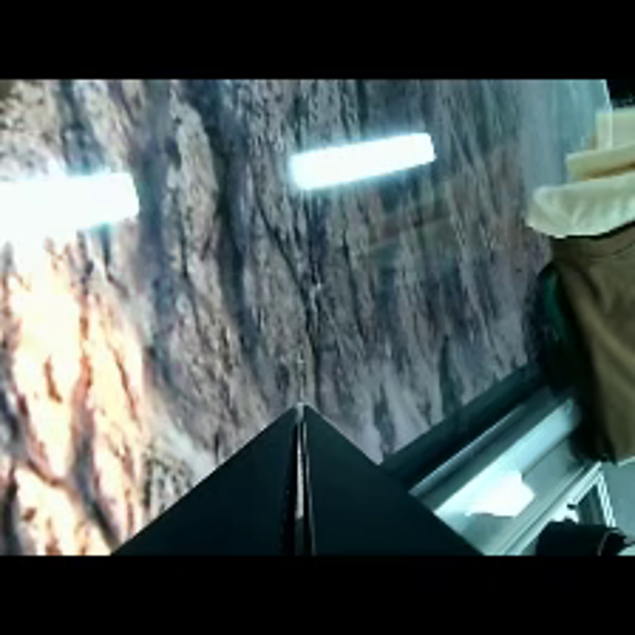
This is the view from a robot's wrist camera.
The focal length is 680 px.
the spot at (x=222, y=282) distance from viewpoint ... 576 mm
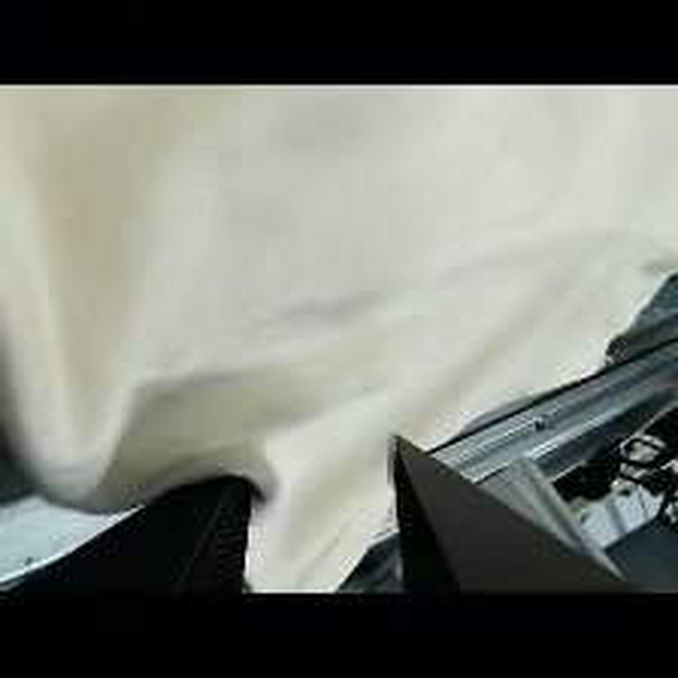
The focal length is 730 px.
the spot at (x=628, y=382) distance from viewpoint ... 427 mm
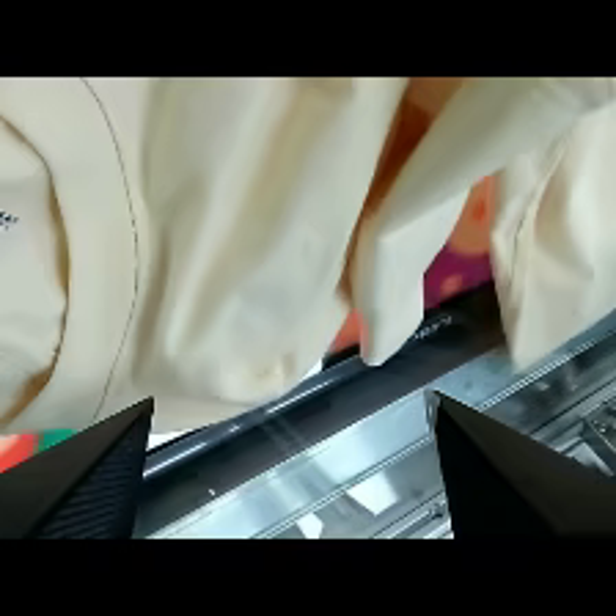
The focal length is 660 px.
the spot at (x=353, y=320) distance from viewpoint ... 359 mm
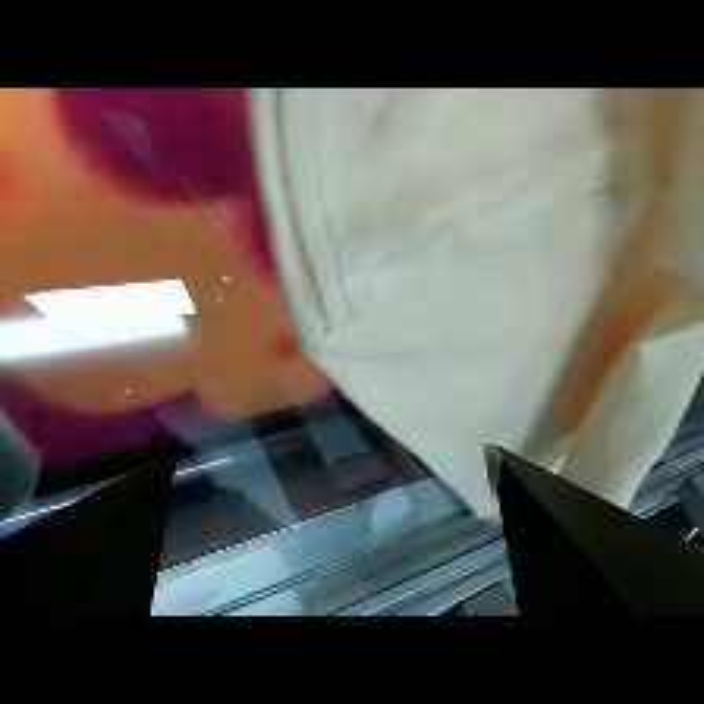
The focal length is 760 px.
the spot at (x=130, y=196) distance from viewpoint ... 205 mm
